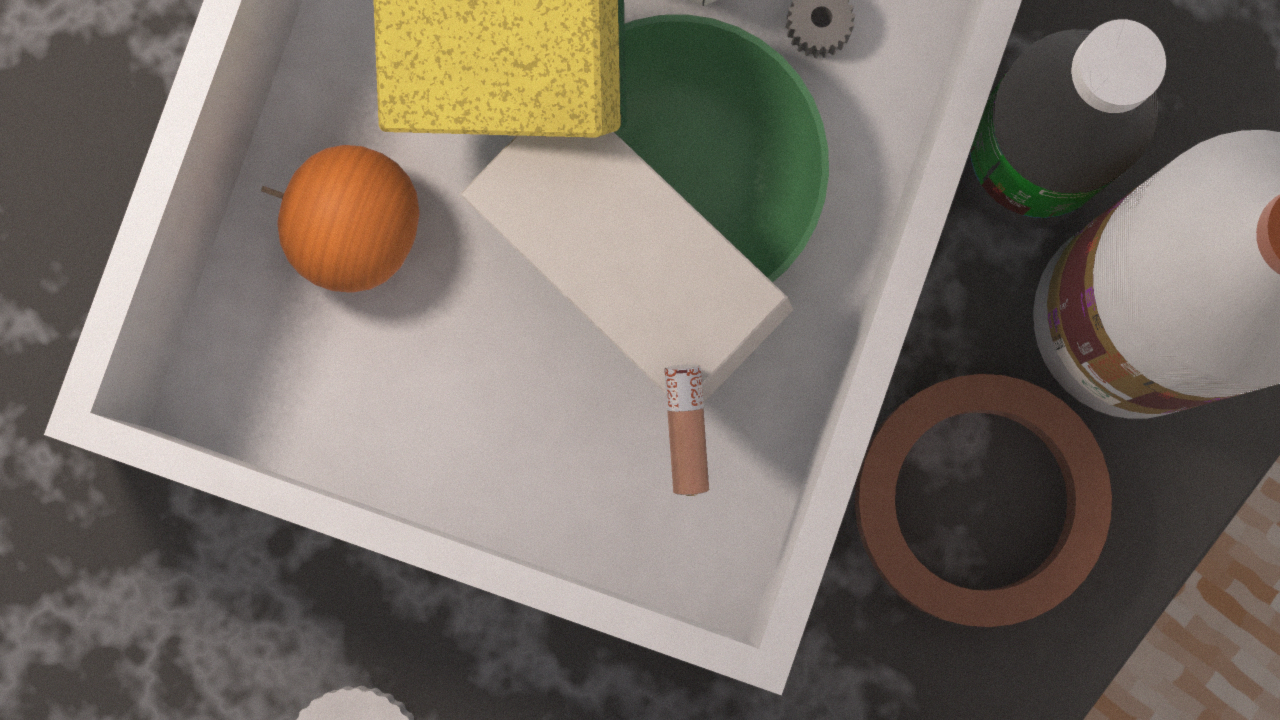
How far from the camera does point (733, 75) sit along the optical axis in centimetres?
114.4

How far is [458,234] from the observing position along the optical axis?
3.784ft

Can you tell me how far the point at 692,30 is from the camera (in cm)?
113.1

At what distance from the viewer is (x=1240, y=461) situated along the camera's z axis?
1.148 m

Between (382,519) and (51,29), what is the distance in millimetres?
291

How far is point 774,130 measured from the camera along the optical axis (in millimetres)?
1144

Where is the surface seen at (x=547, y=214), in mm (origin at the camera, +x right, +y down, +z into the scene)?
(-37, -58, 1077)

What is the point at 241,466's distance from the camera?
1.029 meters

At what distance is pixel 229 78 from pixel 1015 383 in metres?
0.349

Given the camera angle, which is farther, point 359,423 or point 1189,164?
point 359,423

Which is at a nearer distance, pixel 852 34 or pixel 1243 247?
pixel 1243 247

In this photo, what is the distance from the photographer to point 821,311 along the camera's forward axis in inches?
45.30

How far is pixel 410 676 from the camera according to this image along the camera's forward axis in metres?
1.143

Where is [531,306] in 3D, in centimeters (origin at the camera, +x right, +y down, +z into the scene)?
(-4.7, -2.3, 115.1)

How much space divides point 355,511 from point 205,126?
0.542ft

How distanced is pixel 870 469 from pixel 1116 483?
0.110m

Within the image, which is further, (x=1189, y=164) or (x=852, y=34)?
(x=852, y=34)
